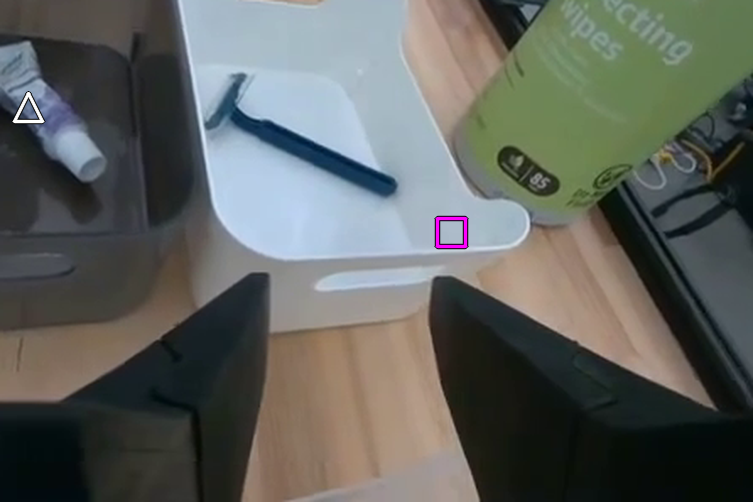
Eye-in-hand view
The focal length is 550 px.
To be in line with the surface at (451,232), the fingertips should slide 5.9 cm to the right.
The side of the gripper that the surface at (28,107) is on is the left.
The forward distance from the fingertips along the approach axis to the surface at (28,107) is 15.3 cm.
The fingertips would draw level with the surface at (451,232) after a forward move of 15.1 cm.
